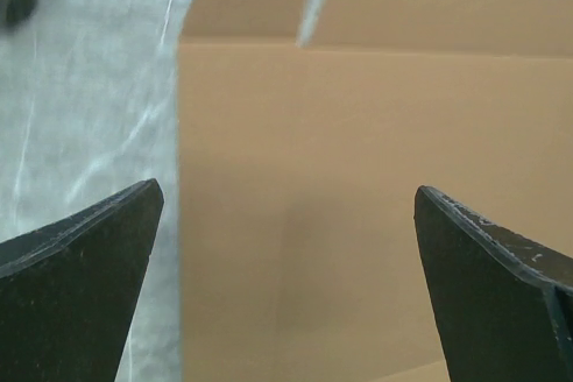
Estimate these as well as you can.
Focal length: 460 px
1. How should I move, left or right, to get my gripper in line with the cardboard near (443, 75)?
right
